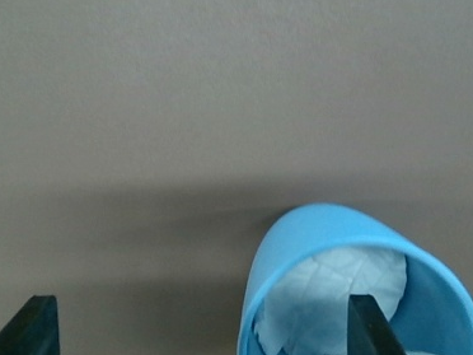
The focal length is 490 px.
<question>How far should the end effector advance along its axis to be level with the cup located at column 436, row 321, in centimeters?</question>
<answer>Roughly 2.2 cm</answer>
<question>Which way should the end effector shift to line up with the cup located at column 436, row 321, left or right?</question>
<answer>Right</answer>
